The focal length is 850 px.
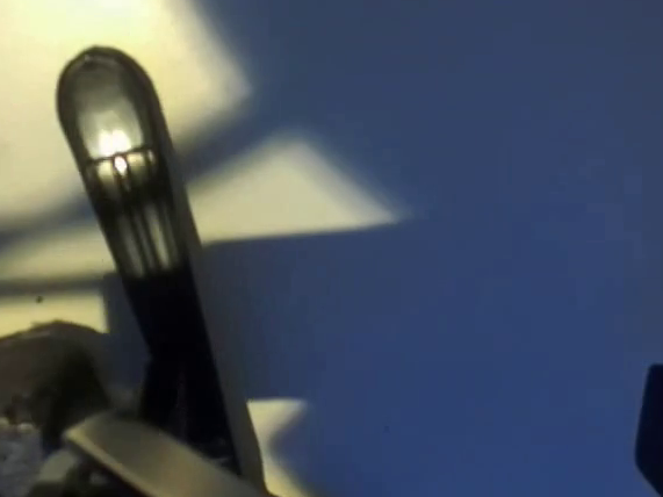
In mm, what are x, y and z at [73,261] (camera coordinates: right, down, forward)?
(-49, 3, 157)

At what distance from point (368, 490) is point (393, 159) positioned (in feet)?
0.241

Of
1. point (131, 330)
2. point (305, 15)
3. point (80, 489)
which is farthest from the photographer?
point (131, 330)

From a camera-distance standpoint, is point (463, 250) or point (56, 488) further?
point (463, 250)

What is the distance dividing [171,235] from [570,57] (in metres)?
0.074

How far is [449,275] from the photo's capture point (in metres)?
0.161

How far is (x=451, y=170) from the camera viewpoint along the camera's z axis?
152 millimetres

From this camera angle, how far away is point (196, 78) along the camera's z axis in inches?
5.66

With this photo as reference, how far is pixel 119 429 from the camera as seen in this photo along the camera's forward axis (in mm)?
117

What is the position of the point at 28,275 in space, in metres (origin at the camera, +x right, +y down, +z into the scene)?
(-0.058, 0.005, 0.158)

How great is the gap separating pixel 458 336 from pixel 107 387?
0.070 m

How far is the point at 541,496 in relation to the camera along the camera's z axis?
0.598 feet

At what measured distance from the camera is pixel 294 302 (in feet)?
0.531

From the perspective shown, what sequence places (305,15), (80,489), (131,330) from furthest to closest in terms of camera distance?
(131,330) > (305,15) > (80,489)

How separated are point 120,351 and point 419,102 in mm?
74

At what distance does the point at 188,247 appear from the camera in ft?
0.495

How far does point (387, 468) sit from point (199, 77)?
0.293 ft

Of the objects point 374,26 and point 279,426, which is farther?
point 279,426

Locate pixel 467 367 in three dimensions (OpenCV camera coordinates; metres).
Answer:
(0.026, 0.023, 0.169)

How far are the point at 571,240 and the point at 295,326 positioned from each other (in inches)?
2.09

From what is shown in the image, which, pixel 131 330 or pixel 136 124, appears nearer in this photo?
pixel 136 124

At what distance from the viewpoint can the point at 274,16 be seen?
140mm

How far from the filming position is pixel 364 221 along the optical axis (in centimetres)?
15.6
